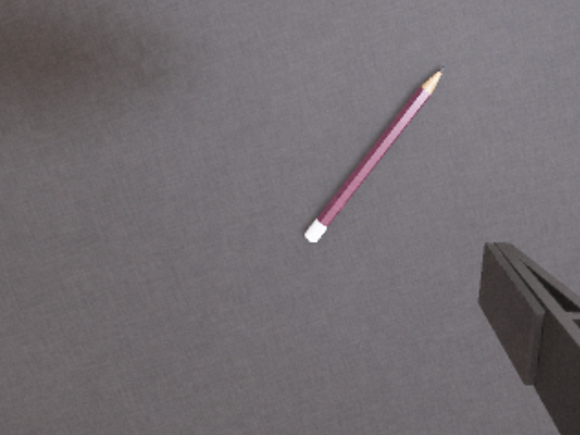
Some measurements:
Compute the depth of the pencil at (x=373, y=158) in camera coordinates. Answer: 0.382 metres
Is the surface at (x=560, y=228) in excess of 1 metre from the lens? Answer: no
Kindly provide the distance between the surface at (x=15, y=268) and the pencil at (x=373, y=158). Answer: 0.226 metres
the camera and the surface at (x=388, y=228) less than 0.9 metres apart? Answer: yes
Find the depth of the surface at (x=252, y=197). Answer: 0.398 metres
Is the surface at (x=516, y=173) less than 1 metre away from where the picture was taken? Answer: yes
